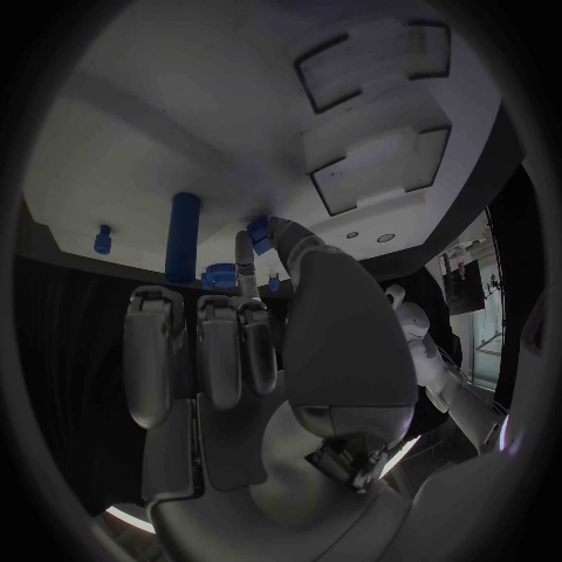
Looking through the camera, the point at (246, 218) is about 0.125 metres away.
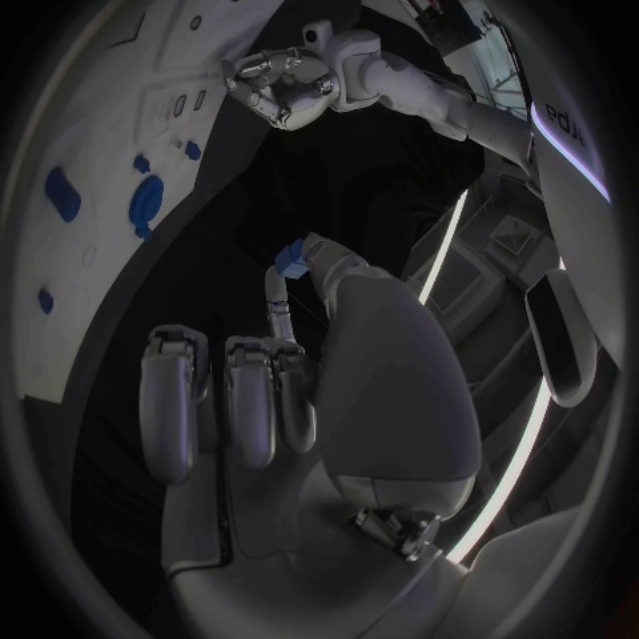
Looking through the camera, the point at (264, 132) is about 0.487 metres away.
